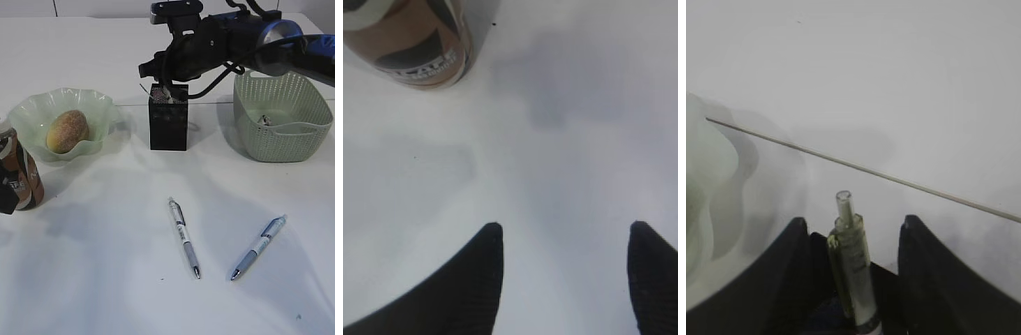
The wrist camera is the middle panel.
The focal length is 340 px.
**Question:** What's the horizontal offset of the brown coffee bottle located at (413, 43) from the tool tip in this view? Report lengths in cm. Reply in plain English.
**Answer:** In the left-right direction, the brown coffee bottle located at (413, 43) is displaced from the claw by 6.5 cm left.

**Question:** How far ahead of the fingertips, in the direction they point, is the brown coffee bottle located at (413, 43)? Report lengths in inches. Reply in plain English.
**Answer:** Moving straight along its axis, the tool tip reaches the level of the brown coffee bottle located at (413, 43) after 2.1 in.

